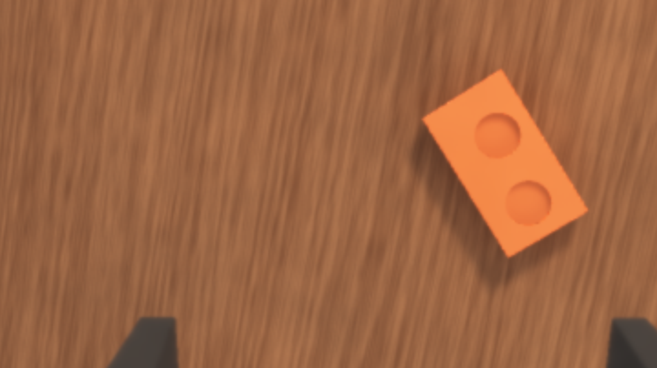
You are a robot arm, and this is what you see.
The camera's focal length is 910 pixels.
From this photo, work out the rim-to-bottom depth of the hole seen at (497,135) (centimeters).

0.4

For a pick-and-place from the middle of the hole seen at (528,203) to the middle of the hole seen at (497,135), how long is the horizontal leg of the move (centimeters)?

3.1

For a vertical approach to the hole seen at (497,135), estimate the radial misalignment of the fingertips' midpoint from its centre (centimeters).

4.3

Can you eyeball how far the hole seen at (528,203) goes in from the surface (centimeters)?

0.3

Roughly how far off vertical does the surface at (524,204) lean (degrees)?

90

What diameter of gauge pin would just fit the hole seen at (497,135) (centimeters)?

1.9

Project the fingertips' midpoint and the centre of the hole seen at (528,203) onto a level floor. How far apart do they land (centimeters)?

3.6

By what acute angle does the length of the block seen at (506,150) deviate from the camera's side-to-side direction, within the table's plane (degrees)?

58

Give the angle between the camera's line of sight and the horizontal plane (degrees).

80

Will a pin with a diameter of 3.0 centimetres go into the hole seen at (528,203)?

No.

